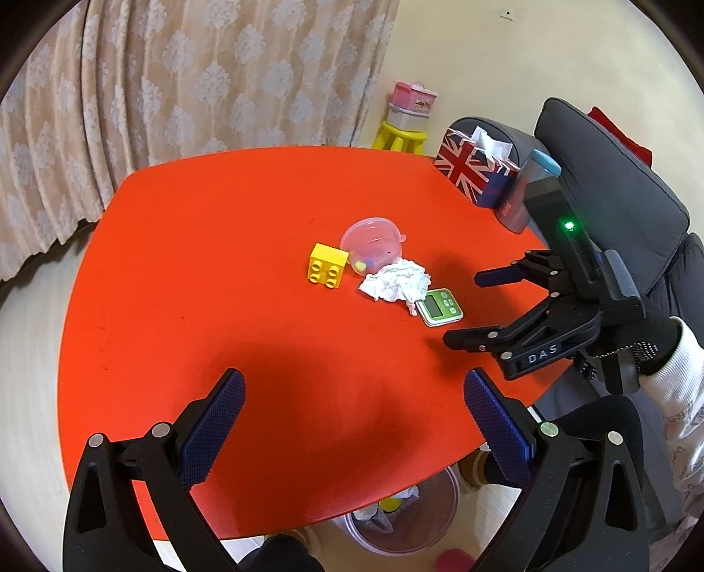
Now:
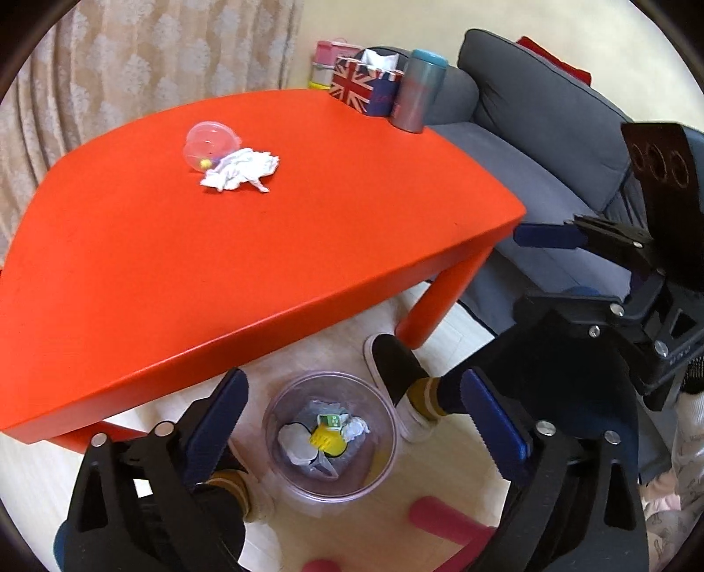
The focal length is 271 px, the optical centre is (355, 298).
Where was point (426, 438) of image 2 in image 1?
[465, 499]
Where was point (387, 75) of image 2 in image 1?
[504, 169]
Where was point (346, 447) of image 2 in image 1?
[400, 505]
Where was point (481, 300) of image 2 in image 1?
hidden
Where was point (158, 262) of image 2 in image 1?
[338, 397]
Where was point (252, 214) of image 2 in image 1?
[421, 348]
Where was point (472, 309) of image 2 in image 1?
hidden
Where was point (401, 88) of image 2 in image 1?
[515, 186]
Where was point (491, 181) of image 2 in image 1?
hidden
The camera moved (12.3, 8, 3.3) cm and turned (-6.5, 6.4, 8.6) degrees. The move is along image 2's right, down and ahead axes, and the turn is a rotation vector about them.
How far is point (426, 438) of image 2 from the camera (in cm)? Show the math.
Match in image 1: (465, 499)
Lens distortion: too large to triangulate
Depth ≈ 55.8 cm
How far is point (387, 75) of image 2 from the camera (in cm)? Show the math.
Match in image 1: (504, 169)
Lens distortion: too large to triangulate
Depth ≈ 35.0 cm
